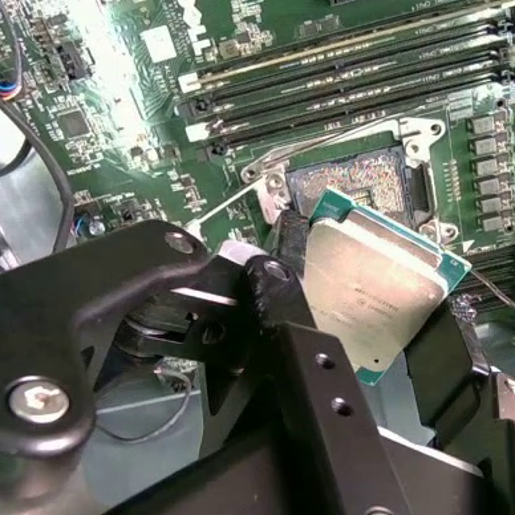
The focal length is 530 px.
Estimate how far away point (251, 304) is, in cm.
10.5
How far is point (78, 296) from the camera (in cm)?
7.9
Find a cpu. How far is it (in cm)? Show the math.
Position in the image: (376, 275)
Opposite edges: (308, 230), (421, 326)
Apparent size = √((421 − 308)² + (326 − 230)²) = 148 px
Actual size ≈ 4.3 cm
Depth = focal length × actual size / apparent size = 530 × 4.3 / 148 = 15.4 cm
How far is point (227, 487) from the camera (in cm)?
6.7
